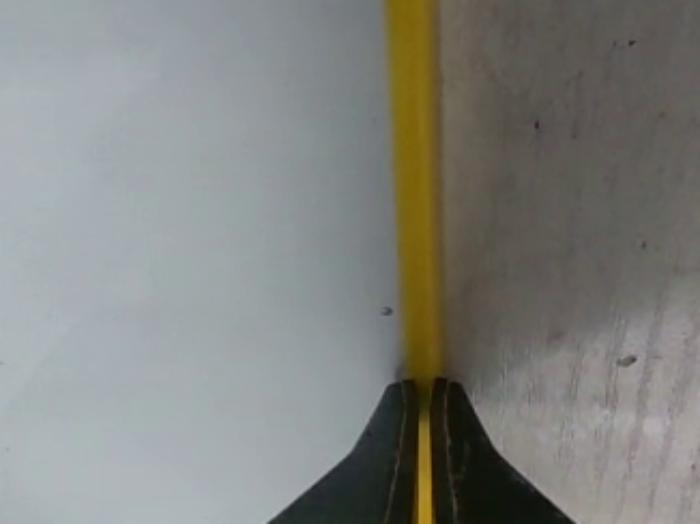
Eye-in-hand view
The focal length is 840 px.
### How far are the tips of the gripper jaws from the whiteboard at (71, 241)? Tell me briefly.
0.075 meters away.

